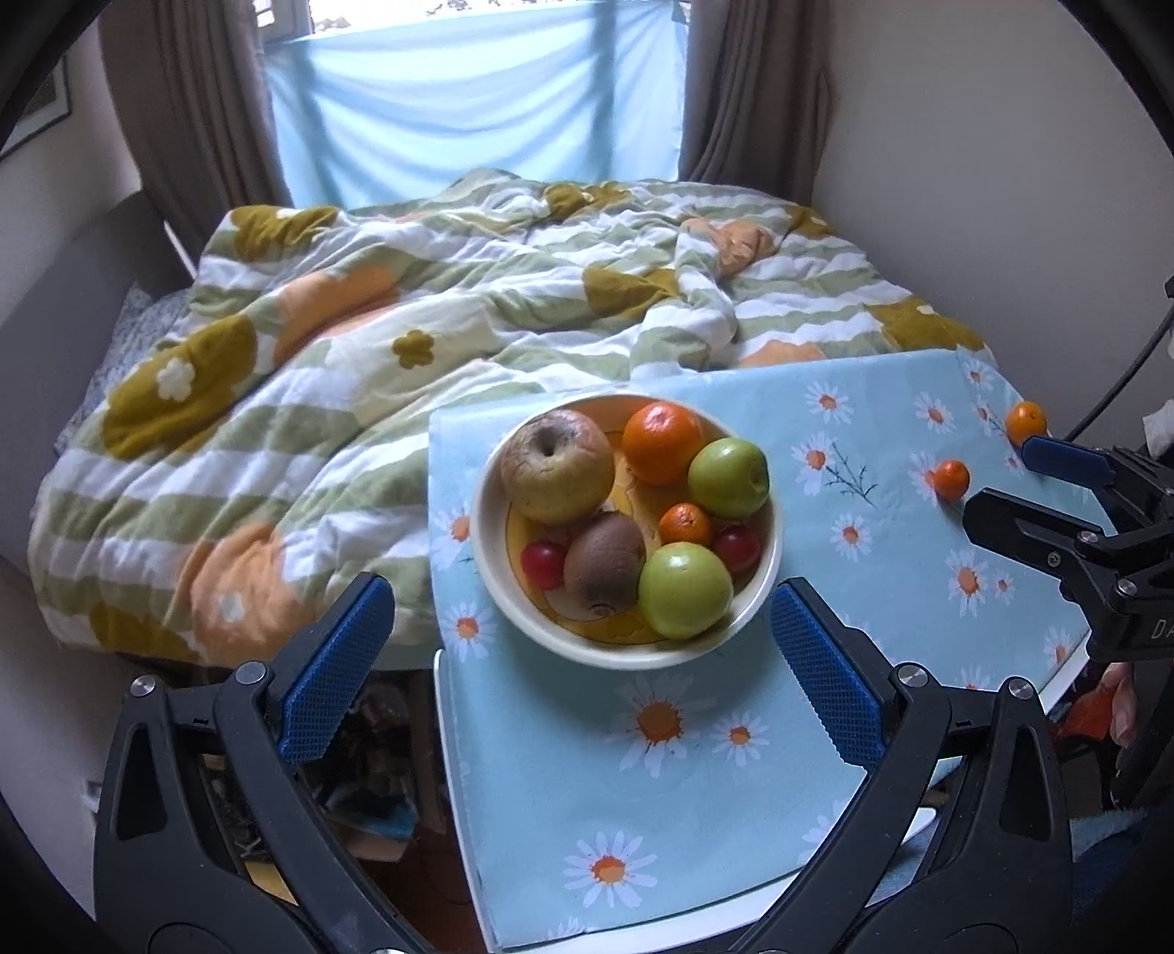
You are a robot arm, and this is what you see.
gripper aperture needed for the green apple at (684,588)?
About 5cm
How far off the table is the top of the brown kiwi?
About 5cm
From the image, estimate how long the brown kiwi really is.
About 6cm
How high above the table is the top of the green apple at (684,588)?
About 6cm
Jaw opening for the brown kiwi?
About 4cm
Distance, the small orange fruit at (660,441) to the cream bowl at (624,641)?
About 13cm
